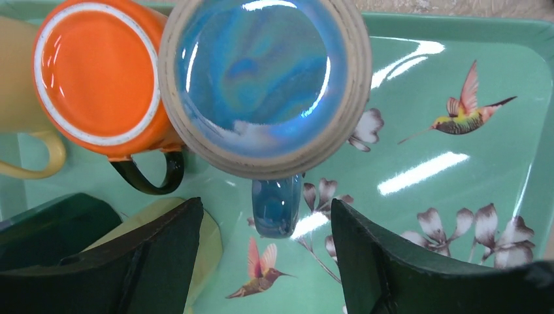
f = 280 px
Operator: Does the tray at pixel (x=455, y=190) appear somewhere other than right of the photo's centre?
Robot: No.
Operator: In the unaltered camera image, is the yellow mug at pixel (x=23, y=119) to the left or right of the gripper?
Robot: Left.
